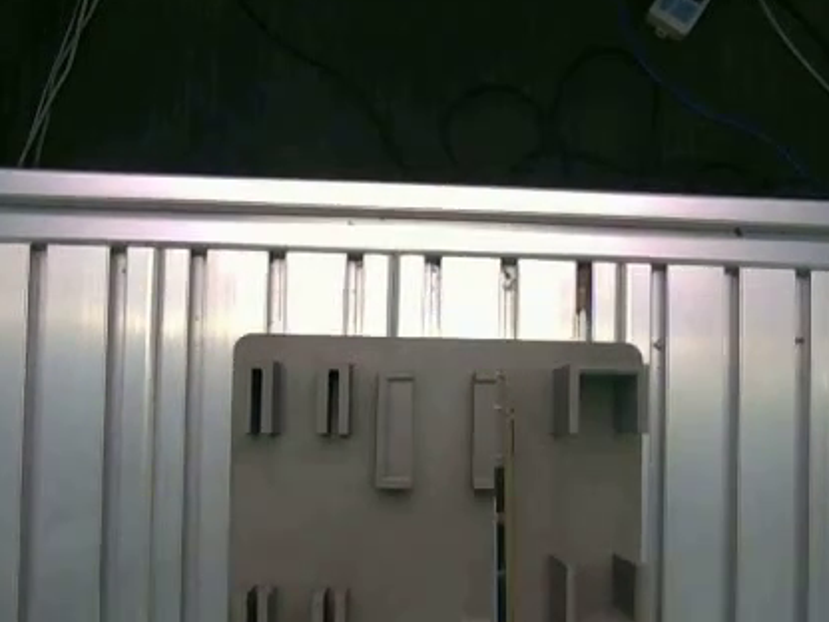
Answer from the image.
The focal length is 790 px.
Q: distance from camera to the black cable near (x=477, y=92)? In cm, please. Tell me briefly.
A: Maybe 126 cm.
